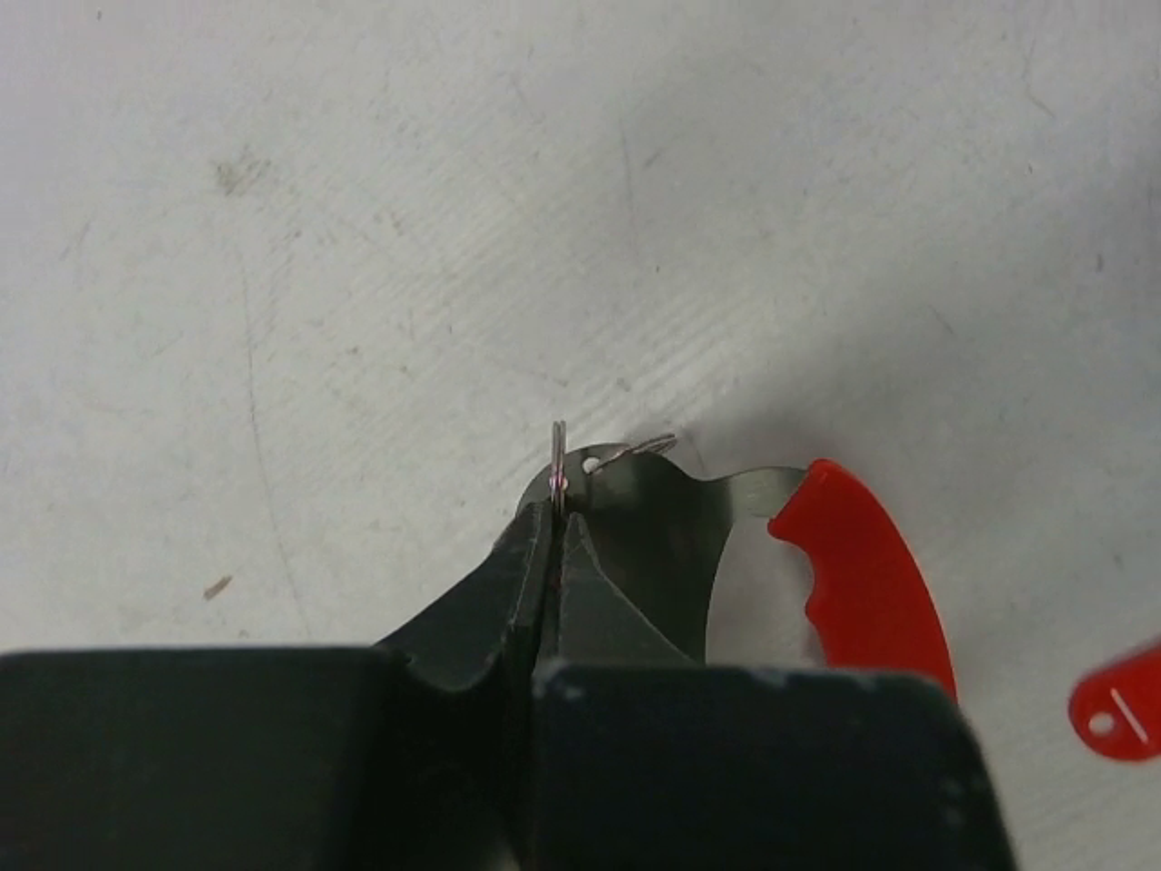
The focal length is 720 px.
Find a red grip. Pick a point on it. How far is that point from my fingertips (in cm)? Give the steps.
Where the fingertips would meet: at (552, 525), depth ≈ 14.9 cm
Red grip: at (873, 616), depth ≈ 17.1 cm
Forward = object depth − fingertip depth = 17.1 − 14.9 = 2.2 cm
Right of the fingertips ≈ 7.6 cm
Down from the fingertips ≈ 2.4 cm
Distance = √(forward² + right² + down²) = √(2.2² + 7.6² + 2.4²) = 8.3 cm
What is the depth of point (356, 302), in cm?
21.1
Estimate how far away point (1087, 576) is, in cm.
16.9
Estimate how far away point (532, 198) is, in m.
0.20
